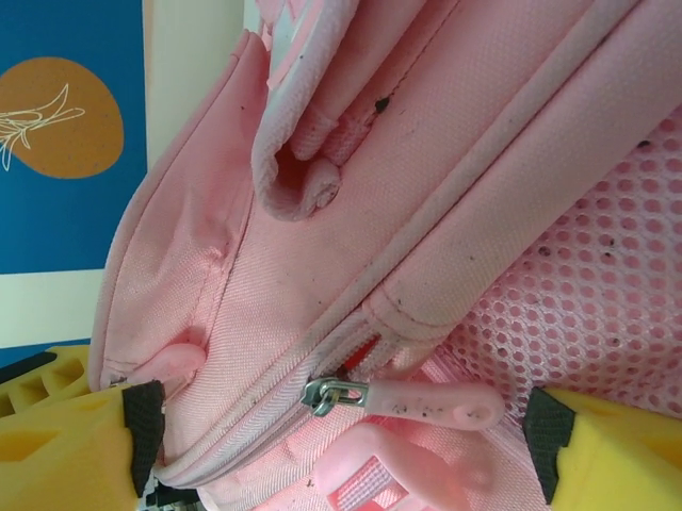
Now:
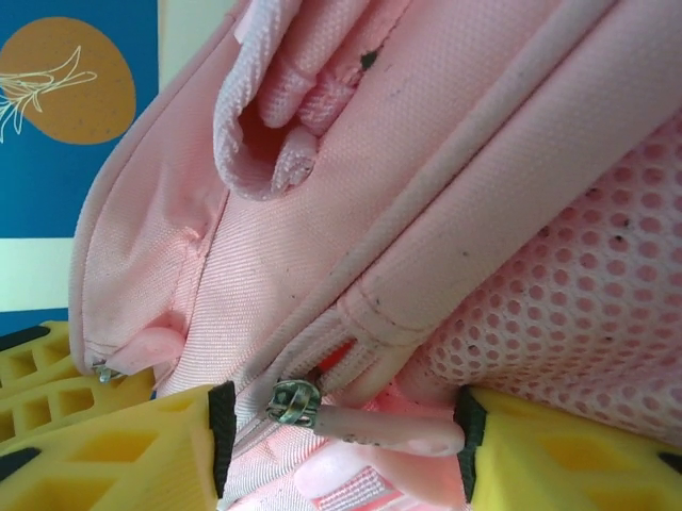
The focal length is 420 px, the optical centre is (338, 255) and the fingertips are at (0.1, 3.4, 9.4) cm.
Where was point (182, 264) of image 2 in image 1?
[204, 281]
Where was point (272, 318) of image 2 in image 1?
[299, 323]
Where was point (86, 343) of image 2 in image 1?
[106, 362]
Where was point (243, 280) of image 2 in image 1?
[269, 291]
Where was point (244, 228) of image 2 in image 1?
[269, 246]
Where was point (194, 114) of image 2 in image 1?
[212, 145]
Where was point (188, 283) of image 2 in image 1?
[209, 299]
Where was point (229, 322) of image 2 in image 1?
[257, 329]
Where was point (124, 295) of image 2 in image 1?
[148, 312]
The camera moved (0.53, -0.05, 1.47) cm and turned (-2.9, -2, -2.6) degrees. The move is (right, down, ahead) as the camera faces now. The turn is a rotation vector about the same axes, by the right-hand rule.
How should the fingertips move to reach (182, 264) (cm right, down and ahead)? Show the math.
Match in image 1: (204, 281)
Lens distortion: small
With the camera's turn undone = (204, 281) rotated by (2.9, 2, 2.6) degrees = (220, 254)
Disparity in x = 220 − 182 = 38 px
Pixels from centre = 220 − 338 = -118 px
Depth = (focal length × move right − pixels from centre × move ahead) ÷ disparity = (420 × 0.53 − (-118) × 1.47) ÷ 38 = (222.6 − (-173.46)) ÷ 38 = 396.06 ÷ 38 = 10.4 cm
Right of the camera = (x − centre x) × depth ÷ focal length = (182 − 338) × 10.4 ÷ 420 = -3.9 cm
Down from the camera = (y − centre y) × depth ÷ focal length = (264 − 255) × 10.4 ÷ 420 = 0.2 cm
From the fingertips = (right, down, depth) − fingertips = (-3.9, 0.2, 10.4) − (0.1, 3.4, 9.4) = (-4.0, -3.2, 1.0) cm
Between the fingers? no
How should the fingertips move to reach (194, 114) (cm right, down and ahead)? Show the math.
Match in image 1: (212, 145)
Lens distortion: small
With the camera's turn undone = (212, 145) rotated by (2.9, 2, 2.6) degrees = (232, 118)
Disparity in x = 232 − 194 = 38 px
Pixels from centre = 232 − 338 = -106 px
Depth = (focal length × move right − pixels from centre × move ahead) ÷ disparity = (420 × 0.53 − (-106) × 1.47) ÷ 38 = (222.6 − (-155.82)) ÷ 38 = 378.42 ÷ 38 = 10.0 cm
Right of the camera = (x − centre x) × depth ÷ focal length = (194 − 338) × 10.0 ÷ 420 = -3.4 cm
Down from the camera = (y − centre y) × depth ÷ focal length = (114 − 255) × 10.0 ÷ 420 = -3.4 cm
From the fingertips = (right, down, depth) − fingertips = (-3.4, -3.4, 10.0) − (0.1, 3.4, 9.4) = (-3.5, -6.8, 0.6) cm
Between the fingers? no
